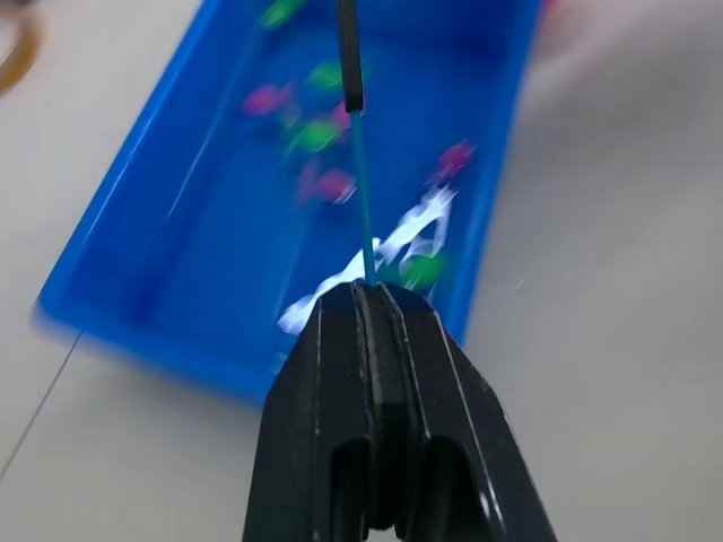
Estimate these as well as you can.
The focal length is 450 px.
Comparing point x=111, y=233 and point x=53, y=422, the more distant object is point x=53, y=422.
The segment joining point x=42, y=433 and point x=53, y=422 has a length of 0.9 cm.
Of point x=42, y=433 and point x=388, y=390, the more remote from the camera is point x=42, y=433.
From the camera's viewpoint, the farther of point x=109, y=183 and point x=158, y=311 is point x=158, y=311.
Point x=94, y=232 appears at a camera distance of 22.1 cm.
